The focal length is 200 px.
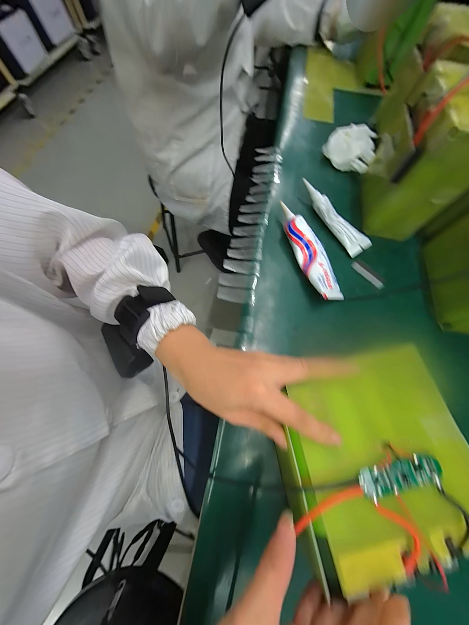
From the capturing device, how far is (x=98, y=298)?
0.627ft

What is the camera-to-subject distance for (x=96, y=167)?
1499mm

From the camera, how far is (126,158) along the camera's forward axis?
133.8 cm

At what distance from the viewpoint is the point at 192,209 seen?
683mm

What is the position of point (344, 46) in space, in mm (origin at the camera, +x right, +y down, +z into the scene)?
(290, -702, 525)

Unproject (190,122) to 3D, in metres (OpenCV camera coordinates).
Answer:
(-0.117, -0.501, 0.524)

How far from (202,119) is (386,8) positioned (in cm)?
69.1

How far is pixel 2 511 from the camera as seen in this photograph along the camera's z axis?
11.3cm

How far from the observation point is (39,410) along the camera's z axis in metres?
0.137

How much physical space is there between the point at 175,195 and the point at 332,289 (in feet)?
2.075

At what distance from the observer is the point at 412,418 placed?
167mm

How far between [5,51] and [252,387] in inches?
86.47

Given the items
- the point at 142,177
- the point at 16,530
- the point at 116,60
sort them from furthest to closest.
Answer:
the point at 142,177 > the point at 116,60 > the point at 16,530

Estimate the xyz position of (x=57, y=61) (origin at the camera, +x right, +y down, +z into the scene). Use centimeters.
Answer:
(-105.0, -148.9, 117.8)

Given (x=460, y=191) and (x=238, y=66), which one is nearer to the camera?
(x=460, y=191)

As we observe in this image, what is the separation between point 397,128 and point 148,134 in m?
0.643

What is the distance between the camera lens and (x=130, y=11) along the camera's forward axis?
0.333m

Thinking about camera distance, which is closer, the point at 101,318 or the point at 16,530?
the point at 16,530

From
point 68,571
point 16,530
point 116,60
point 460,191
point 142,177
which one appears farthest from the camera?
point 142,177

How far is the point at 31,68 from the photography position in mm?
1174

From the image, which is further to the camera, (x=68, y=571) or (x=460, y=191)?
(x=460, y=191)

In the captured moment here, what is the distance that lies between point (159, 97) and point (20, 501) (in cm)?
71.8
